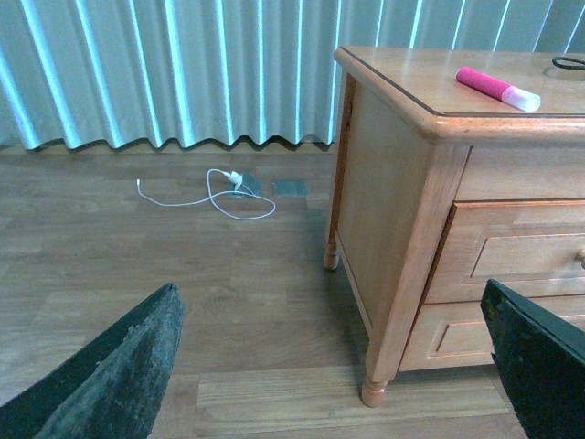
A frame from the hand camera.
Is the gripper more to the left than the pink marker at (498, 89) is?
Yes
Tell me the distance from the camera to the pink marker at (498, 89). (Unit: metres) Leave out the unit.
0.363
